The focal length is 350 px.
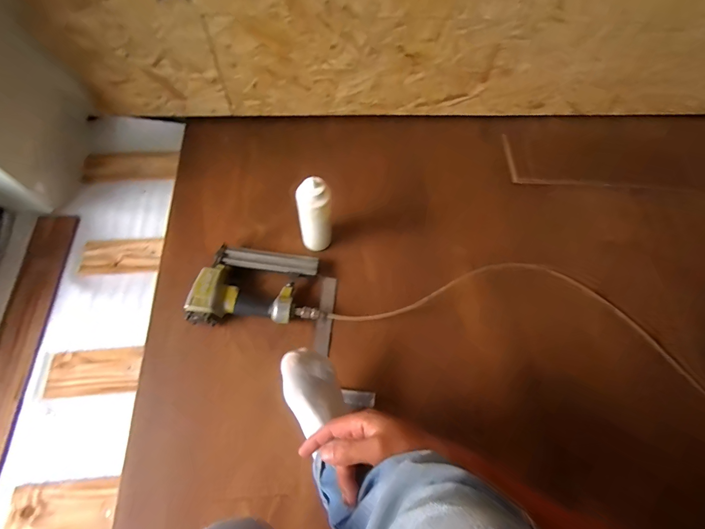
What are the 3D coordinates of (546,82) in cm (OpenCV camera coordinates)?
(47.2, -44.5, 84.5)

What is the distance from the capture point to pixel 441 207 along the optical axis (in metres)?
0.79

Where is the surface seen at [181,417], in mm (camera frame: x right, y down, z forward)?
(-307, 276, 624)

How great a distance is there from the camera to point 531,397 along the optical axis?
28.30 inches

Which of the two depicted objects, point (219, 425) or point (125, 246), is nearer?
point (219, 425)

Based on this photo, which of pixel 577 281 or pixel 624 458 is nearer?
pixel 624 458

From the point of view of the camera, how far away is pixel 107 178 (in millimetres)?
837

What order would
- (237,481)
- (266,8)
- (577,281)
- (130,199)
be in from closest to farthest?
1. (237,481)
2. (266,8)
3. (577,281)
4. (130,199)

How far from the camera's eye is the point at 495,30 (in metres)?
0.72

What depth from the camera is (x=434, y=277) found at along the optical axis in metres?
0.80

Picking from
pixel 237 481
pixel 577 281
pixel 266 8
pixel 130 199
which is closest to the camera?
pixel 237 481

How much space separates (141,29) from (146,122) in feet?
0.87

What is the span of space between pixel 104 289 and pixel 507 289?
0.86 meters

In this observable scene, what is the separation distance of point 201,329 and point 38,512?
1.187ft

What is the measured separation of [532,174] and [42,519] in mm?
1163

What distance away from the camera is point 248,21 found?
66.6 cm

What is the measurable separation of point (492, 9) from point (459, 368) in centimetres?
73.9

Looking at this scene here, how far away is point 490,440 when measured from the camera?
721 mm

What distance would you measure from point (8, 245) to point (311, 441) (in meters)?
0.78

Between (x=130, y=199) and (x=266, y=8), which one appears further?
(x=130, y=199)

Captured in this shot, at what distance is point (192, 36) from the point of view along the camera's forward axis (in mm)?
699

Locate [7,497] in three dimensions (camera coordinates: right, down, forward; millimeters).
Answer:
(-567, 382, 570)

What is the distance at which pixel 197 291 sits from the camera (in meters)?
0.65
